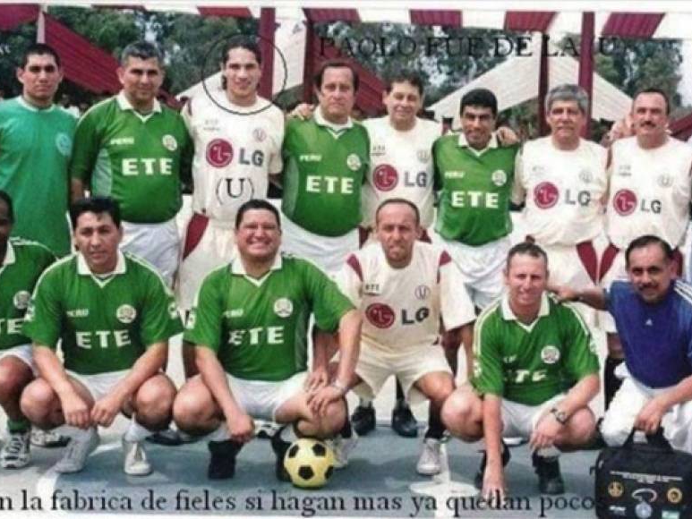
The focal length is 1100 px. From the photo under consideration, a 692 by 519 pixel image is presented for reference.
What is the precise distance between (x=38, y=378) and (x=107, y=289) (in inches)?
12.1

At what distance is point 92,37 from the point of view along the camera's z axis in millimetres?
3161

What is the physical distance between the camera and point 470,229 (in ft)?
10.9

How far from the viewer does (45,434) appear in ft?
10.1

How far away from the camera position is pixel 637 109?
10.0 feet

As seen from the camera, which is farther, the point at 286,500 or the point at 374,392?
the point at 374,392

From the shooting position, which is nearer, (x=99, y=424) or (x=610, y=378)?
(x=99, y=424)

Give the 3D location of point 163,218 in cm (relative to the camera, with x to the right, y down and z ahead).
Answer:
(-53, -12, 321)

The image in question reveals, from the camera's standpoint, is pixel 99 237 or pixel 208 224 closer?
pixel 99 237

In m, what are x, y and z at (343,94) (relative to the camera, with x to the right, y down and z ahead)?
(-0.01, -0.48, 3.18)

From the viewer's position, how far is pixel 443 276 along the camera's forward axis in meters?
2.99

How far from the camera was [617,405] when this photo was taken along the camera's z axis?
2750 mm

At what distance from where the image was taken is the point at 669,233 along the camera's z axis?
10.3 ft

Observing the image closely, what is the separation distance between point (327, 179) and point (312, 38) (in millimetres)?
412

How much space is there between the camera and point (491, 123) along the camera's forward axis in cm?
325

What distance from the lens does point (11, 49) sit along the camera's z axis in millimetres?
3066

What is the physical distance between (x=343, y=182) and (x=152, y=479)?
1.03 meters

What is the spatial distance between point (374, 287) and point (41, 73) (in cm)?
109

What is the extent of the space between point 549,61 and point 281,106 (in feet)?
2.67

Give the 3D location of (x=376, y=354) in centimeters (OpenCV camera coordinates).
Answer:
(8, 26, 303)

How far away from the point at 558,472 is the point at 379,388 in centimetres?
57
